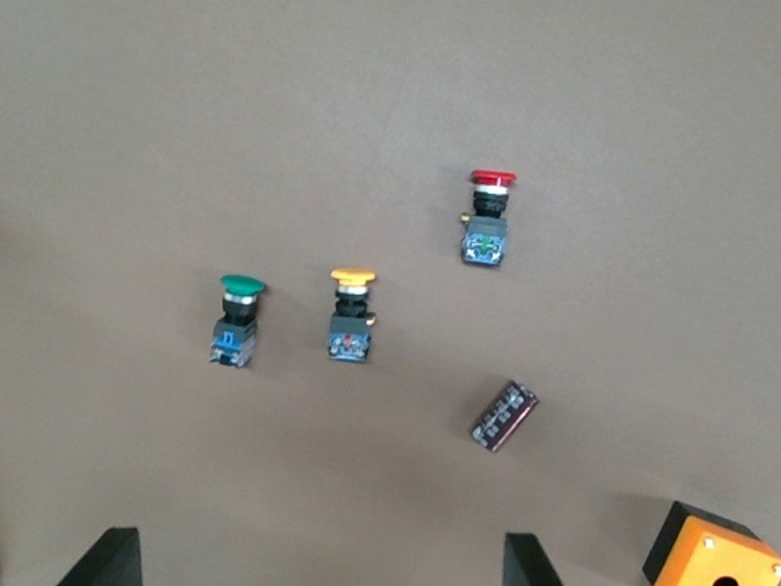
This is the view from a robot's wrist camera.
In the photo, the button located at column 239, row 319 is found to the left of the gripper.
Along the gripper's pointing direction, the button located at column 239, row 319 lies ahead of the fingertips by 39.6 centimeters.
